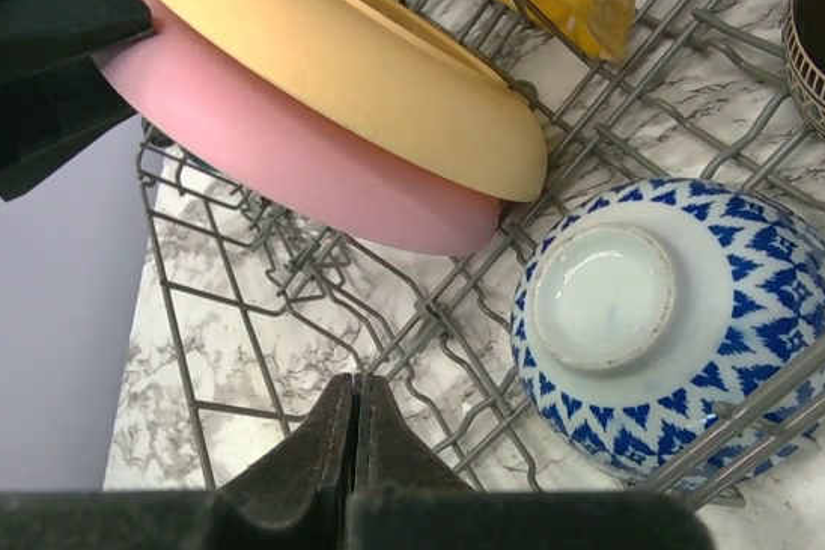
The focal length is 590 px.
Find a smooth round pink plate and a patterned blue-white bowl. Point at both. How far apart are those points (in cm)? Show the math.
Smooth round pink plate: at (220, 110), depth ≈ 18.1 cm
Patterned blue-white bowl: at (672, 294), depth ≈ 17.2 cm
Gap in the image plane ≈ 14.6 cm
Depth gap = 18.1 - 17.2 = 0.9 cm
Distance = sqrt(gap in the image plane^2 + depth gap^2) = sqrt(14.6^2 + 0.9^2) = 14.6 cm
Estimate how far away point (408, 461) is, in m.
0.092
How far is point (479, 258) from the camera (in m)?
0.316
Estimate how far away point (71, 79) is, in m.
0.220
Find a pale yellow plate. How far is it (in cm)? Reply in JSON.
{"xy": [333, 42], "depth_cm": 17.7}
